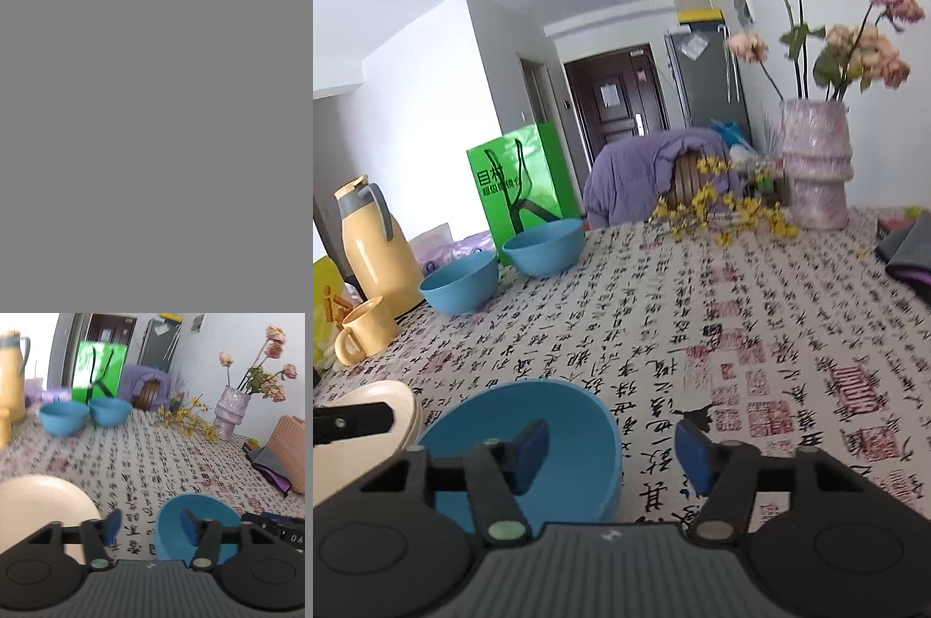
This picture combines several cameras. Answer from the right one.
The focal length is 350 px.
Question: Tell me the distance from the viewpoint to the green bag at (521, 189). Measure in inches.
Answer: approx. 25.8 in

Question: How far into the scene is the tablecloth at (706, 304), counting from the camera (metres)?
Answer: approx. 0.418 m

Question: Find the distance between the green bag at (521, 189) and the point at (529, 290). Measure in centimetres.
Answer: approx. 22.1 cm

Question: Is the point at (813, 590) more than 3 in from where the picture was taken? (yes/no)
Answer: no

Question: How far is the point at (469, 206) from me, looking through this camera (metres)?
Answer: approx. 2.923 m

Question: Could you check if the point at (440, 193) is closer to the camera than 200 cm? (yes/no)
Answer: no

